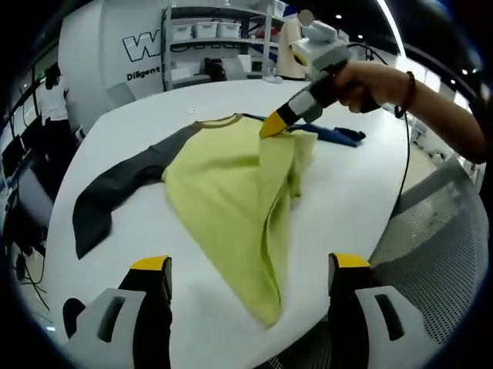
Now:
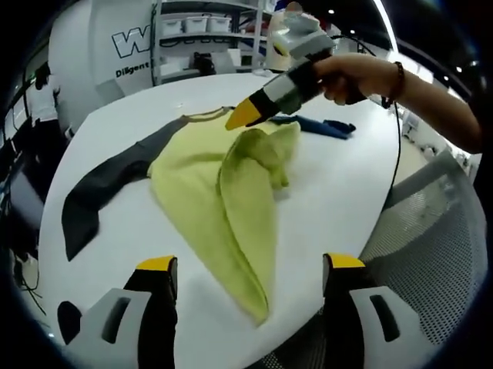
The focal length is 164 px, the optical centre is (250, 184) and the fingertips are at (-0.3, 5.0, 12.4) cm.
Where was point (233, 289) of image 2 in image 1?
[244, 293]
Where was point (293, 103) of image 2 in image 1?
[314, 114]
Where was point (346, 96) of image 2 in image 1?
[360, 104]
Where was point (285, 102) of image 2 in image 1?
[307, 114]
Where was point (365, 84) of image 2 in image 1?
[379, 94]
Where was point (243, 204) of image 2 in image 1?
[257, 211]
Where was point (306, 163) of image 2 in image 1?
[318, 171]
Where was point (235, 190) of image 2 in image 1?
[252, 197]
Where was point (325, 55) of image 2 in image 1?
[343, 65]
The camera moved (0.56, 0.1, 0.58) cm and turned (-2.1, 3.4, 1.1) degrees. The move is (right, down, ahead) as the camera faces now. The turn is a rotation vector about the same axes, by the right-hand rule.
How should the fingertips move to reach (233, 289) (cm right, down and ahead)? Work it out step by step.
Same point in image 1: (244, 293)
Lens distortion: too large to triangulate
Estimated depth ≈ 13.1 cm
Right of the camera ≈ -1.5 cm
Down from the camera ≈ 9.9 cm
Offset = (right, down, depth) - fingertips = (-1.5, 9.9, 13.1) - (-0.3, 5.0, 12.4) = (-1.2, 4.9, 0.7) cm
Between the fingers? no
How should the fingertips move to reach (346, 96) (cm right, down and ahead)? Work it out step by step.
Same point in image 1: (360, 104)
Lens distortion: too large to triangulate
Estimated depth ≈ 15.9 cm
Right of the camera ≈ 12.2 cm
Down from the camera ≈ -11.2 cm
Offset = (right, down, depth) - fingertips = (12.2, -11.2, 15.9) - (-0.3, 5.0, 12.4) = (12.5, -16.2, 3.5) cm
Between the fingers? no
